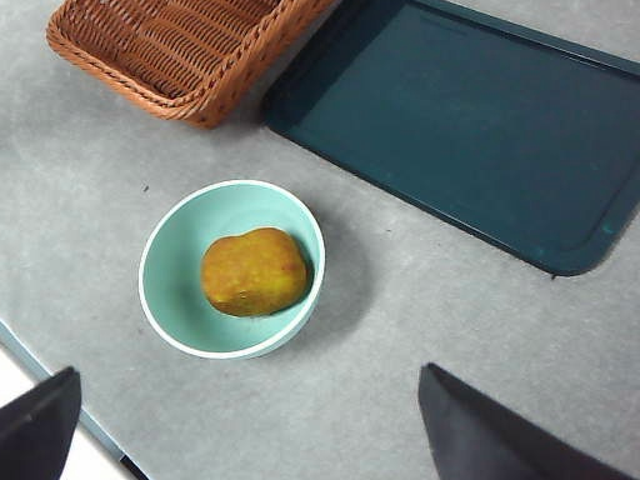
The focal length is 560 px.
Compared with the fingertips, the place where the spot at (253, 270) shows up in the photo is higher.
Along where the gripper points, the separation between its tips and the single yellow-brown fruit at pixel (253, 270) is 21.7 centimetres.
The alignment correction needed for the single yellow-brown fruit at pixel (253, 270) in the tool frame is 0.1 centimetres right and 6.7 centimetres down.
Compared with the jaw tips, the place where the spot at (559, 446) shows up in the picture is lower.
